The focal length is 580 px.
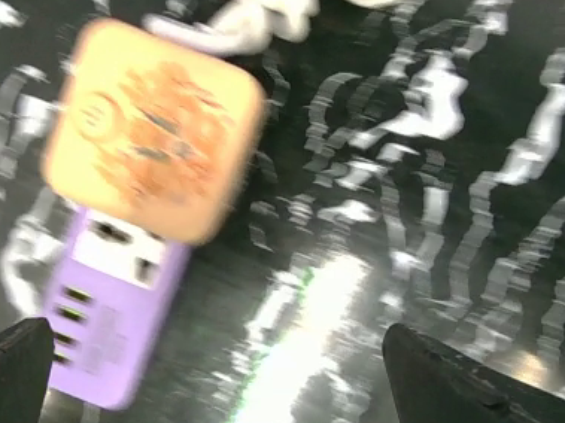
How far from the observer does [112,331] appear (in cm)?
24.5

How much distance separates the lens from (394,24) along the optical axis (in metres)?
0.283

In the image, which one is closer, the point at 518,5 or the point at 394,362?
the point at 394,362

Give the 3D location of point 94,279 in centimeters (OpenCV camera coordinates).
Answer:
(-8.0, 2.9, 24.1)

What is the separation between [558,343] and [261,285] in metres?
0.153

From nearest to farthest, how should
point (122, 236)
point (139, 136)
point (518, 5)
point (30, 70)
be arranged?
point (139, 136)
point (122, 236)
point (30, 70)
point (518, 5)

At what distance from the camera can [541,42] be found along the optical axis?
0.952 feet

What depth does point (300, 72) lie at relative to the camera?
28.0 cm

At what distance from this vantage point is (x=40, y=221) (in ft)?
0.894

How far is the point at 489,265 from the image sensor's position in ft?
0.969

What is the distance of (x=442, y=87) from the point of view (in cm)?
28.7

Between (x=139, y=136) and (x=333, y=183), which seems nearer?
(x=139, y=136)

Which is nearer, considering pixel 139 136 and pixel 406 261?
pixel 139 136

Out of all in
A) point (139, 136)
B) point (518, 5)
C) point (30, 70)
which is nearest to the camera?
point (139, 136)

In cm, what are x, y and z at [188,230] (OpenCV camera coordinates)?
(-3.0, 0.6, 18.2)

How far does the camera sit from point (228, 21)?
0.808 ft

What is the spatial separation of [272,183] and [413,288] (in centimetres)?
8.7

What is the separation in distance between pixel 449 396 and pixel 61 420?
23.4cm

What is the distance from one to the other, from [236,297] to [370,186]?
84mm

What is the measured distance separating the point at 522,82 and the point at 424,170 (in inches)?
2.41

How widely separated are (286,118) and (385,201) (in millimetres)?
62

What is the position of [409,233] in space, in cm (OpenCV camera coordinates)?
(6.1, 1.1, 29.0)

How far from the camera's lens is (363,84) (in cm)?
28.3
